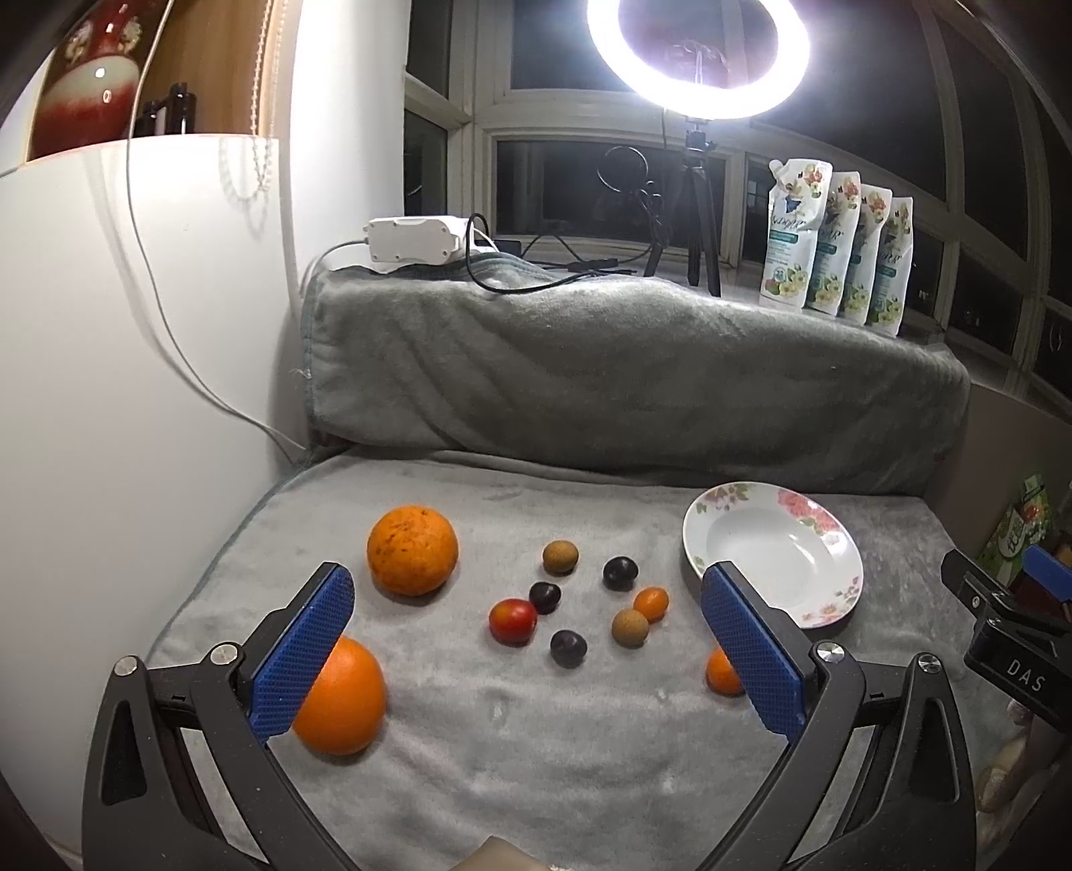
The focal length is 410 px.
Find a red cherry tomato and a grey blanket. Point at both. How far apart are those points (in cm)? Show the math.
Red cherry tomato: pixel (511, 621), depth ≈ 26.3 cm
Grey blanket: pixel (612, 373), depth ≈ 37.3 cm
Difference across the image ≈ 20.6 cm
Depth difference = 37.3 − 26.3 = 11.0 cm
Straight-line distance = √(difference across the image² + depth difference²) = √(20.6² + 11.0²) = 23.4 cm
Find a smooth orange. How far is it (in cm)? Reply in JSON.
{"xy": [344, 709], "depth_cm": 17.3}
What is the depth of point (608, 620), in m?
0.286
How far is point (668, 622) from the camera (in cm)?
28.1
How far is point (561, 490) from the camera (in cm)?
42.1
